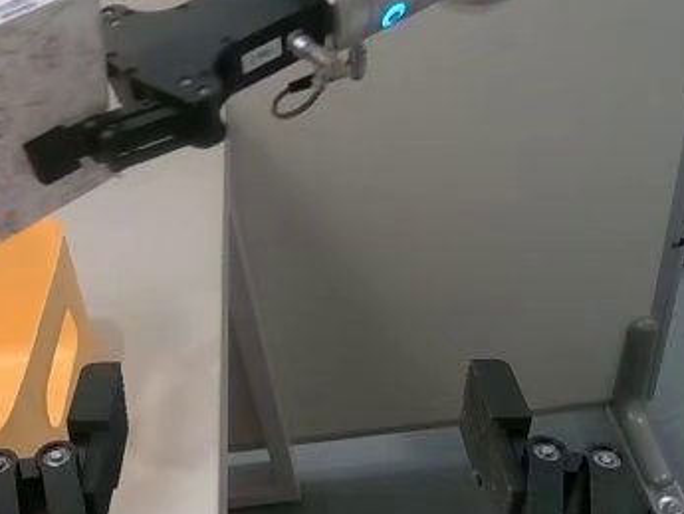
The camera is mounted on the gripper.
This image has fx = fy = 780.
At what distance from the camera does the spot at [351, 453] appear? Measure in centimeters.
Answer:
125.4 centimeters
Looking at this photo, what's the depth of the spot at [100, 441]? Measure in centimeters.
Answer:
15.6 centimeters
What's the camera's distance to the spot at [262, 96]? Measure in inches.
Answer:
30.9 inches
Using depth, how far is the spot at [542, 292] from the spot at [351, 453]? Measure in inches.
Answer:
17.4 inches
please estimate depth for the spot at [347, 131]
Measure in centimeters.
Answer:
82.1 centimeters
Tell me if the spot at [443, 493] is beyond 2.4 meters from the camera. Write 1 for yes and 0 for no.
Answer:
0
